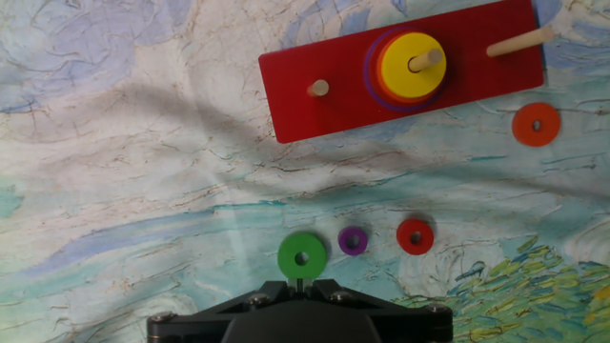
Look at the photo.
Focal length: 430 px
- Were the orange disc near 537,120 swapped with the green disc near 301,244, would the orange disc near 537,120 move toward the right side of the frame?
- no
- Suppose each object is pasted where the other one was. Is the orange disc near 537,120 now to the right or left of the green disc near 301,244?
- left
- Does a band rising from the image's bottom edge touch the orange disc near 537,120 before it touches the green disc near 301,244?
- no
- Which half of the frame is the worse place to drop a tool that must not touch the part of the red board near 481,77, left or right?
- right
